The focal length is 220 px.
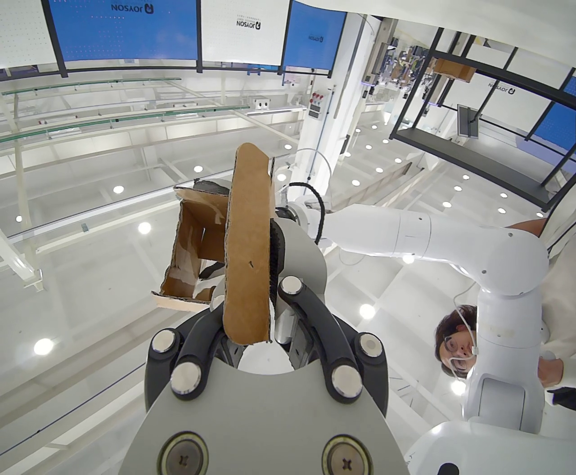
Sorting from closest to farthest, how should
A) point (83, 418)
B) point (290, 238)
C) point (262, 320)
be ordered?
point (262, 320)
point (290, 238)
point (83, 418)

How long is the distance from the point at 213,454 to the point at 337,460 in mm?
28

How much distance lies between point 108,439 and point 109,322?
4.652 feet

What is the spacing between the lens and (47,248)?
308.7cm

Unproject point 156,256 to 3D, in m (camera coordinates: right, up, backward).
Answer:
(-1.909, -0.479, -3.472)

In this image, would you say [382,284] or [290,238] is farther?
[382,284]

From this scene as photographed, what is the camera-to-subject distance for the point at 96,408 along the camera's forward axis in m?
2.457

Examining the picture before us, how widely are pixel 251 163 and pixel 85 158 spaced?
4.979m

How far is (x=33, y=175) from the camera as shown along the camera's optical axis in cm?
335.7

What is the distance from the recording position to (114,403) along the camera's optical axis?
250.6 cm

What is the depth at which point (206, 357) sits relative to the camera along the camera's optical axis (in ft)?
0.211

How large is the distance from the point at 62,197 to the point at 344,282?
4.998 m

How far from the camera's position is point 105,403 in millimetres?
2497

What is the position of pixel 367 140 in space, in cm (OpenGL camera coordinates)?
(235.3, 222.2, -552.2)

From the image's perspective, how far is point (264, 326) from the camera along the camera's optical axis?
8.3cm

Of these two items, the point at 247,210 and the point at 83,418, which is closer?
the point at 247,210

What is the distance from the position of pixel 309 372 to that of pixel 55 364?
4131 millimetres

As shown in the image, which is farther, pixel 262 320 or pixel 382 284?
pixel 382 284

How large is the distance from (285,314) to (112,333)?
12.597 feet

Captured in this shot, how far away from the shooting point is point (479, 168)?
94.0 cm

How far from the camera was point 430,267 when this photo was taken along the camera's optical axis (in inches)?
160.53

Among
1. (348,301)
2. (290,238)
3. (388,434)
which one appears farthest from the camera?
(348,301)

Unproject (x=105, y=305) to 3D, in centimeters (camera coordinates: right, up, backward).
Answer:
(-240.4, -111.0, -300.0)
